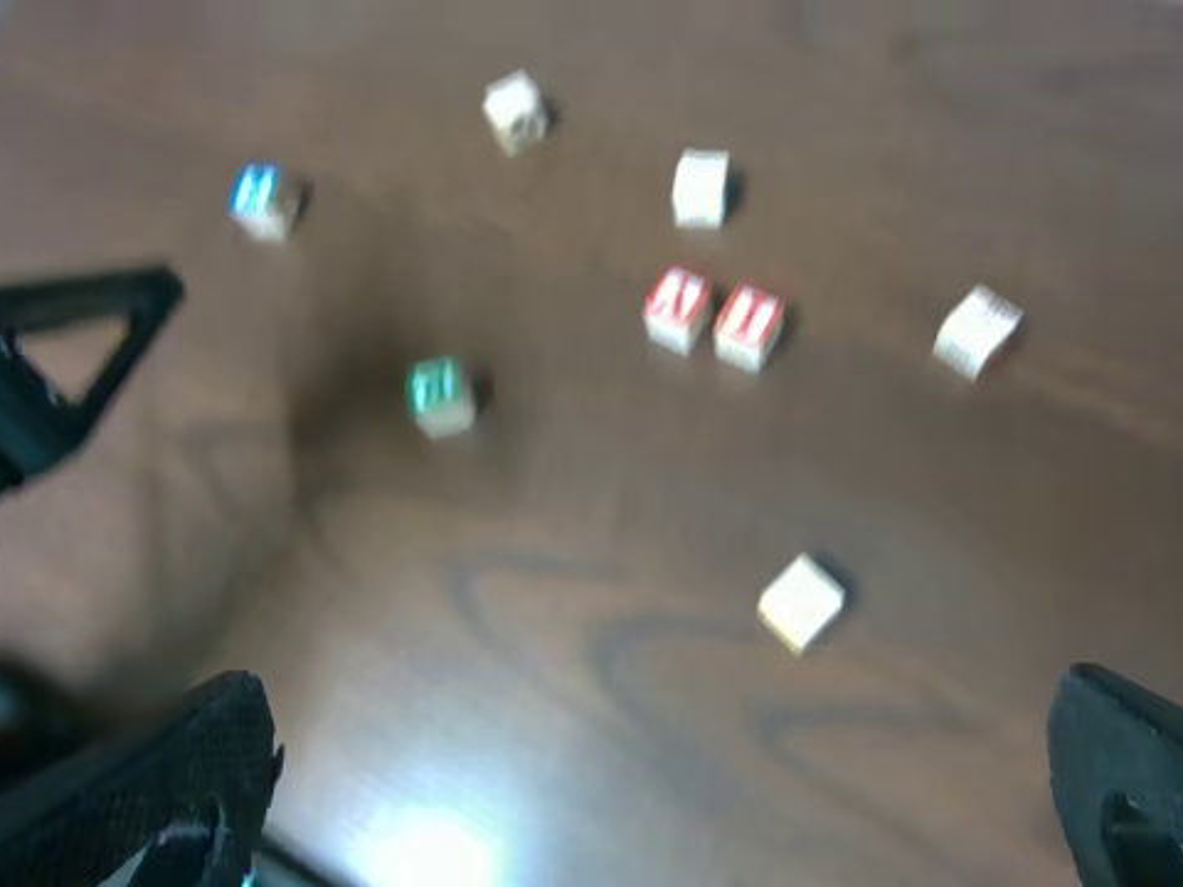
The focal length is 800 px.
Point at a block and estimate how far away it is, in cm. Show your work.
Position in the image: (799, 602)
Opposite edges: (774, 632), (828, 574)
Size in the image = √((828 - 774)² + (632 - 574)²) = 79 px
Physical size ≈ 3.9 cm
Distance from the camera = focal length · physical size / size in the image = 800 · 3.9 / 79 = 39.5 cm
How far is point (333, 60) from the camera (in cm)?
64.8
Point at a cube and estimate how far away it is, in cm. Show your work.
Position in the image: (681, 296)
Opposite edges: (660, 344), (695, 273)
Size in the image = √((695 - 660)² + (344 - 273)²) = 79 px
Physical size ≈ 4.8 cm
Distance from the camera = focal length · physical size / size in the image = 800 · 4.8 / 79 = 48.6 cm
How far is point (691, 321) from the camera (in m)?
0.471
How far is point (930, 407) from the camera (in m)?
0.459
